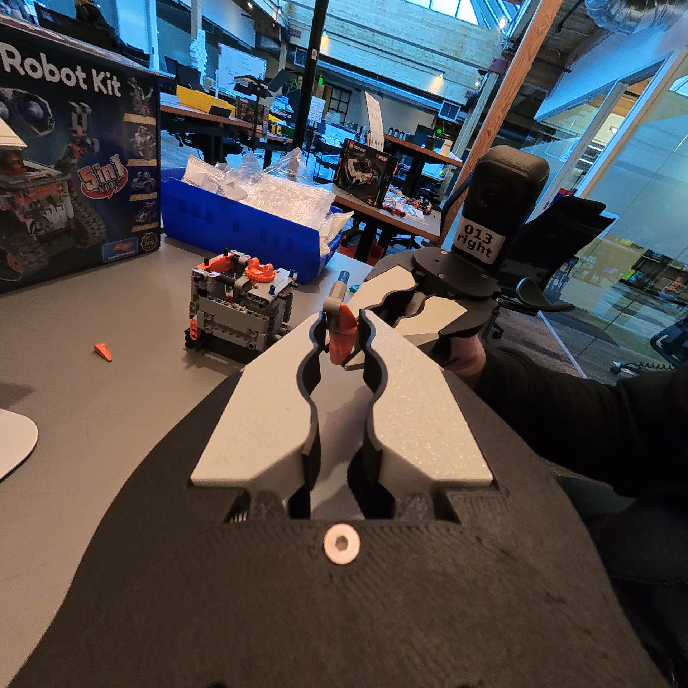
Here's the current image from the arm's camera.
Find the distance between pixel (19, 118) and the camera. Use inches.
9.9 inches
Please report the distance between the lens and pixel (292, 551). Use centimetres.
4.8 centimetres
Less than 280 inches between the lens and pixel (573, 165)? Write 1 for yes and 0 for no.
1
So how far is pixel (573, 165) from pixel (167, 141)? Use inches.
231.1 inches
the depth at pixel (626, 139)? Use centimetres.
292.7 centimetres
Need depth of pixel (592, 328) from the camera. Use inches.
128.9 inches
